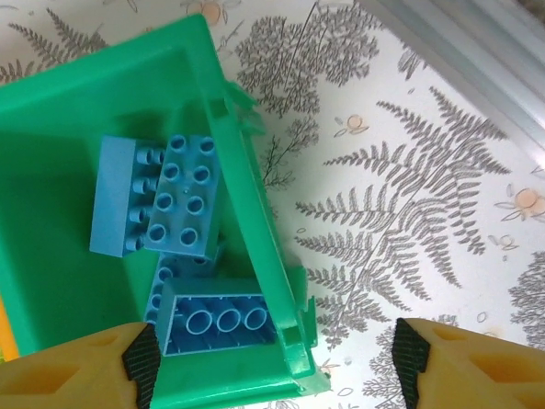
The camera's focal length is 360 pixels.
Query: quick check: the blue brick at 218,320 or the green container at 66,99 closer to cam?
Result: green container
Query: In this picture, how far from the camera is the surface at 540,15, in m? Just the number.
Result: 0.198
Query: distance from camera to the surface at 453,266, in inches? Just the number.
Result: 7.9
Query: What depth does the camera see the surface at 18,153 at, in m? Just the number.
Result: 0.166
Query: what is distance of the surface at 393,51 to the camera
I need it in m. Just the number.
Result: 0.190
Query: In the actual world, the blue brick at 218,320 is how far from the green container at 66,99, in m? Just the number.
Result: 0.121
